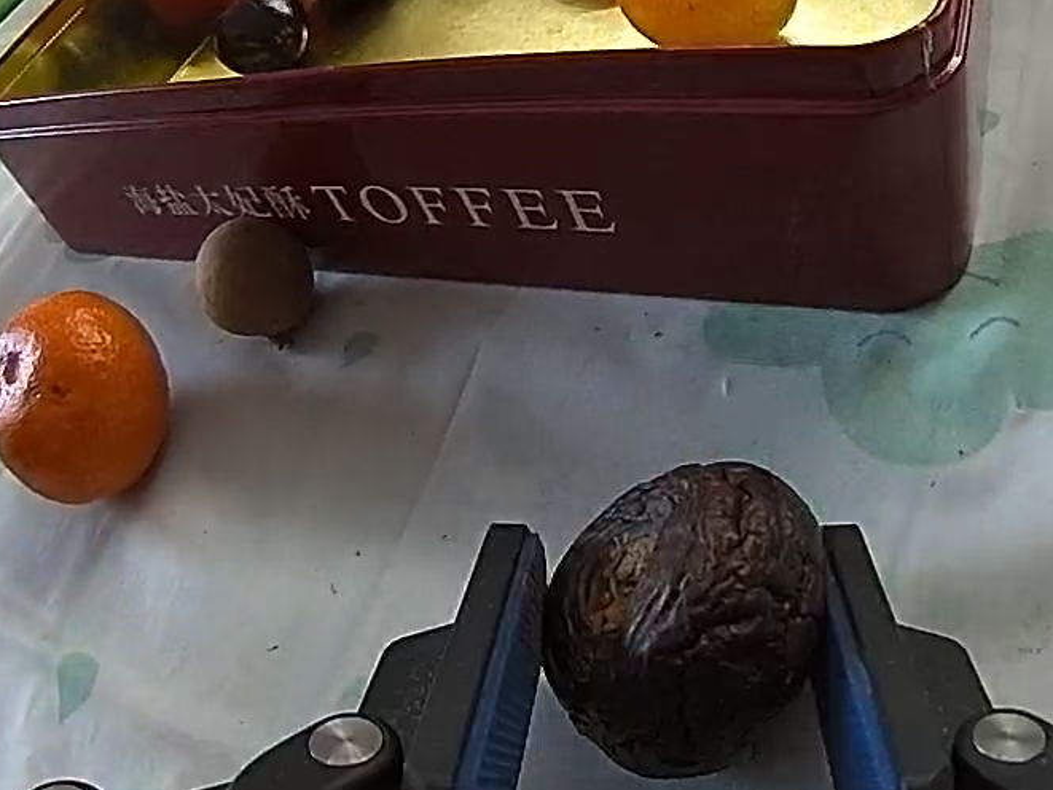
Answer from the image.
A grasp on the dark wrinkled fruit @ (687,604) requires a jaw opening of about 4 centimetres.
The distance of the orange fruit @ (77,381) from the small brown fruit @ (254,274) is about 4 centimetres.
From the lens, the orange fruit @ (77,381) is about 15 centimetres away.
